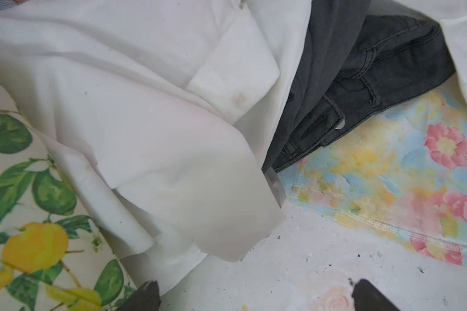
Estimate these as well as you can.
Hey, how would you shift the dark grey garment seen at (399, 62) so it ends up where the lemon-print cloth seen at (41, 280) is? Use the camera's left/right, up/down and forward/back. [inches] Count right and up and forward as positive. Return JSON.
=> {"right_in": -10.3, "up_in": -6.3, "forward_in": -5.2}
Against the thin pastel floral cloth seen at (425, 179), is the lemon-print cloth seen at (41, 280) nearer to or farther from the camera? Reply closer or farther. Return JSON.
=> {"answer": "closer"}
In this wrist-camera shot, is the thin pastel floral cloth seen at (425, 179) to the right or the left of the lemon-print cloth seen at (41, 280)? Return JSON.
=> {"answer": "right"}
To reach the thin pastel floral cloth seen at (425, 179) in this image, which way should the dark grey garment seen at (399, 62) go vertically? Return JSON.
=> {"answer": "down"}
